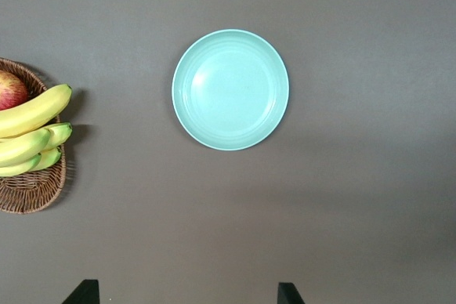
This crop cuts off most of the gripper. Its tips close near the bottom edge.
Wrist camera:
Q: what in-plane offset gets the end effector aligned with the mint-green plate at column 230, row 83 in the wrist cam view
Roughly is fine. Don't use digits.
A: Right by five centimetres, up by twenty-one centimetres
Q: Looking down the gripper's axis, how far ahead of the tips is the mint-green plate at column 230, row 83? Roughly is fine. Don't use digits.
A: Thirty-nine centimetres
